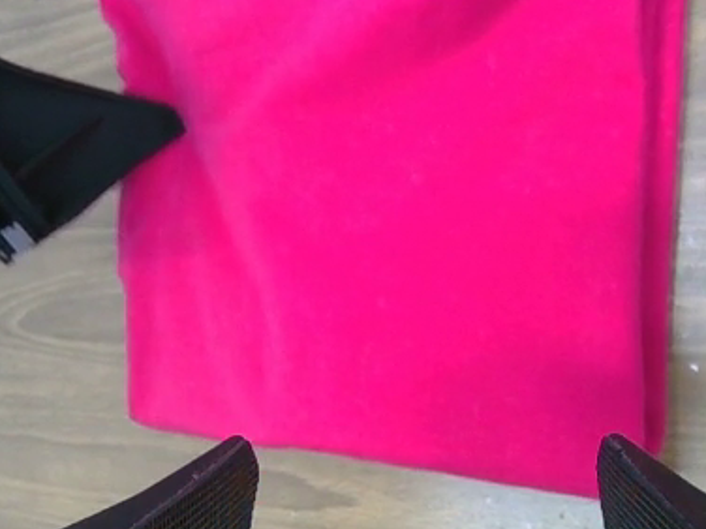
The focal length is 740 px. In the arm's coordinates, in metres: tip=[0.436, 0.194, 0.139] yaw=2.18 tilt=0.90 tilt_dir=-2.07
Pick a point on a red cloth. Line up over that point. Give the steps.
Red cloth: at (399, 246)
Where the gripper would land: (588, 387)
Gap right in the image ≈ -0.069 m
Gap up in the image ≈ 0.048 m
Image right, in the arm's axes = (cos(yaw), sin(yaw)) = (cos(2.18), sin(2.18)) = (-0.572, 0.820)
Image up, in the arm's axes = (-sin(yaw), cos(yaw)) = (-0.820, -0.572)
Move = gap right * image right + gap up * image up = -0.069 * (-0.572, 0.820) + 0.048 * (-0.820, -0.572) = (0.000, -0.084) m
New position = tip + move = (0.436, 0.194) + (0.000, -0.084) = (0.436, 0.110) m
Length of the move = sqrt(0.000^2 + (-0.084)^2) = 0.084 m
Lined up before moving (within 0.02 m)? 0.084 >= 0.02, so no
